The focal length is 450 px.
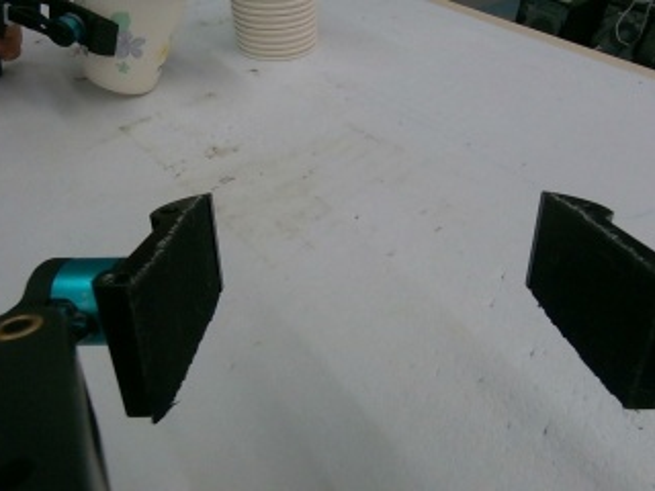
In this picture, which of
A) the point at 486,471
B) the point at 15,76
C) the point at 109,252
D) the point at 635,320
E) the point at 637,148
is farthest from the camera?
the point at 15,76

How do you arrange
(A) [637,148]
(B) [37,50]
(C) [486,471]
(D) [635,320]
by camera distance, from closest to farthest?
(D) [635,320] → (C) [486,471] → (A) [637,148] → (B) [37,50]

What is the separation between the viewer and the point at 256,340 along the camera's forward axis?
19.2cm

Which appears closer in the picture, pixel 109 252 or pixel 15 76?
pixel 109 252

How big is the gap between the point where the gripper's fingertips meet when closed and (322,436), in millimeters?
84

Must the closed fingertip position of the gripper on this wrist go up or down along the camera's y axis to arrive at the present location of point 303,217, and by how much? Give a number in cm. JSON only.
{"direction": "up", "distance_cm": 2.2}

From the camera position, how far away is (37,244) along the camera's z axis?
9.16 inches

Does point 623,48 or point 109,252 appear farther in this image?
point 623,48

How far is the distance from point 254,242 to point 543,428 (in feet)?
0.51

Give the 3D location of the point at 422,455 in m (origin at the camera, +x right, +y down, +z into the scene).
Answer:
(0.034, 0.076, 0.159)

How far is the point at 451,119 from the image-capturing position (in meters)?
0.32

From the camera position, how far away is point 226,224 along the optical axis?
0.794 ft

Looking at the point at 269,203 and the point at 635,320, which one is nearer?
the point at 635,320

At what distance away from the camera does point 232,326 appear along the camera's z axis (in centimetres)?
19.7

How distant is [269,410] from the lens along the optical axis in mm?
171

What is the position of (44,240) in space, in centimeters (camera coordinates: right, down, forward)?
(-14.7, -0.3, 23.4)

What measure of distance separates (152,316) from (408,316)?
0.14 m

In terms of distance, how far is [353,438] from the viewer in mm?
164

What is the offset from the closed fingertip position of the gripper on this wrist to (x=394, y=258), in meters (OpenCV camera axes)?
(0.022, 0.000, 0.113)

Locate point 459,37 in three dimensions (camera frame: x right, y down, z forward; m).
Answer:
(0.126, -0.198, 0.418)

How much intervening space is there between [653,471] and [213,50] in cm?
41.3

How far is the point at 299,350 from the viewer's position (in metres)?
0.19

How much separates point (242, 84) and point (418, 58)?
155mm

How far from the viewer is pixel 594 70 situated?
1.218 ft

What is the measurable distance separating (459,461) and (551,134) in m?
0.24

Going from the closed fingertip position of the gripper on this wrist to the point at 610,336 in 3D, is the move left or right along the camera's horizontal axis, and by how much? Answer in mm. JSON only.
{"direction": "right", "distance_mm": 41}
